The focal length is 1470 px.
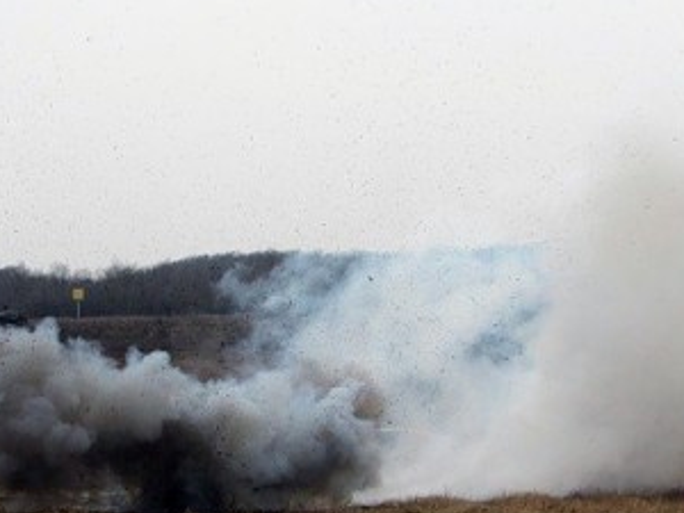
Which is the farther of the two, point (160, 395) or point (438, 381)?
point (438, 381)

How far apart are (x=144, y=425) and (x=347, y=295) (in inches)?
430

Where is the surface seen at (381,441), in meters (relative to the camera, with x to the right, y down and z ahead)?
(0.88, 4.09, 32.44)

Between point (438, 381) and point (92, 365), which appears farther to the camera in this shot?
point (438, 381)

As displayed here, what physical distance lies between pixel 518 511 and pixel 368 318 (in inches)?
443

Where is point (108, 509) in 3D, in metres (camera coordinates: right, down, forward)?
(-4.37, 4.73, 27.21)

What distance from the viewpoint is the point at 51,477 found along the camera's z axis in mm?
26429

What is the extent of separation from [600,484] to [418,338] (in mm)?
6856

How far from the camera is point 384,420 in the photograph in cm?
3477

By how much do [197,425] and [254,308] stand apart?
39.5 feet

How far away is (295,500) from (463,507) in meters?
3.85

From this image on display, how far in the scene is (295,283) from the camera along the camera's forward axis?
39.1 m

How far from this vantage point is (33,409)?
25.6 meters

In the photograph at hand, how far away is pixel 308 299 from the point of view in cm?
3774

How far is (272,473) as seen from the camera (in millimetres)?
27830

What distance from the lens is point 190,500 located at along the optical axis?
89.6 ft

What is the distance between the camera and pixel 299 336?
36.0 metres

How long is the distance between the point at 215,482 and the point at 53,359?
379cm

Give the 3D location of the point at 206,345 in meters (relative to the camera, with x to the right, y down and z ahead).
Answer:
(-5.80, 3.81, 62.67)

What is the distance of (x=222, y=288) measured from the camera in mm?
37642

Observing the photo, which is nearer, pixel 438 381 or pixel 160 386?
pixel 160 386
